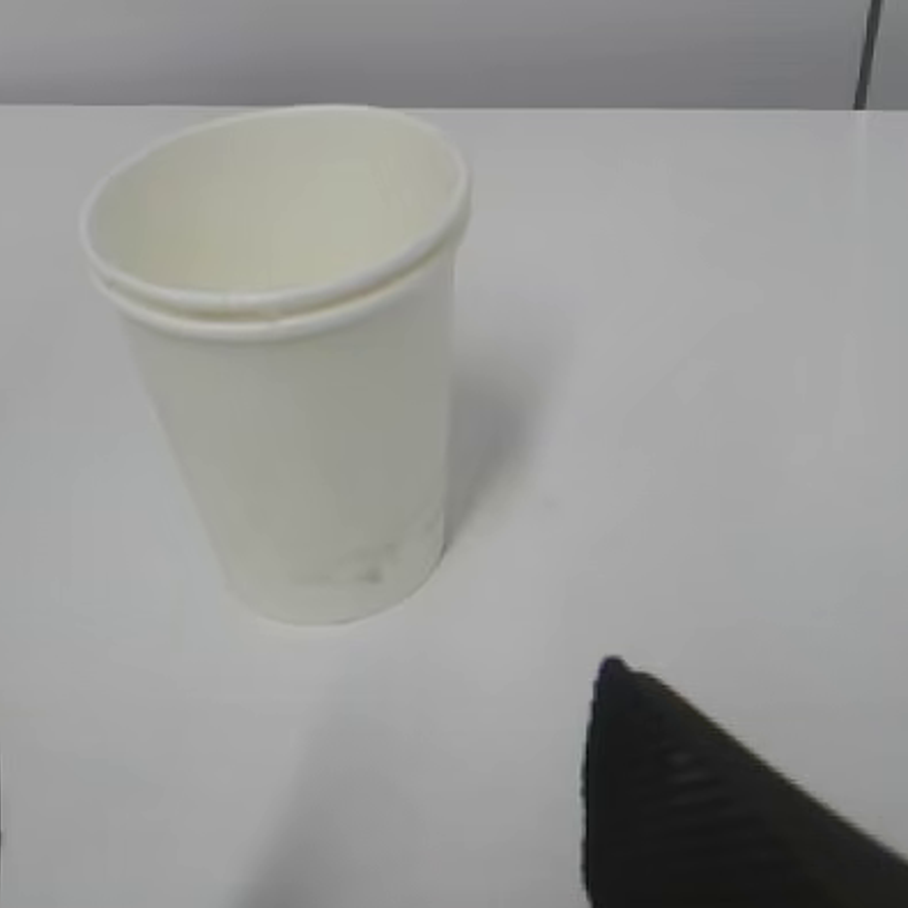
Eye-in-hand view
Tell me how long the cup at 272,251 is, end to end. (Unit: mm) A rough figure will do.
=> approx. 105 mm
Give the depth of the cup at 272,251 relative to the camera. (Unit: mm) A rough figure will do.
=> approx. 248 mm
What's the actual width across the cup at 272,251 (mm)? A rough figure will do.
=> approx. 58 mm
